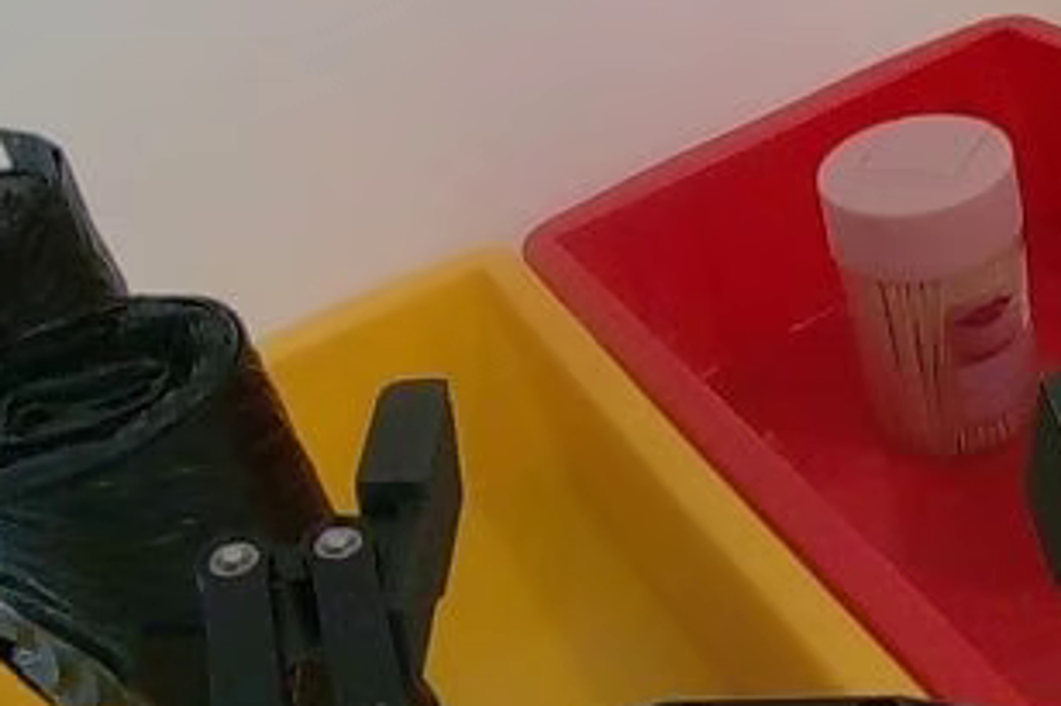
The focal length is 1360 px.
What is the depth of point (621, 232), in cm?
41.1
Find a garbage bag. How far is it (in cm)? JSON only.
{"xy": [98, 494], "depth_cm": 17.5}
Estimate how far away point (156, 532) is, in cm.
18.1
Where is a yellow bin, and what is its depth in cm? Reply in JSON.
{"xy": [614, 494], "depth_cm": 34.8}
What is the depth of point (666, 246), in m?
0.420
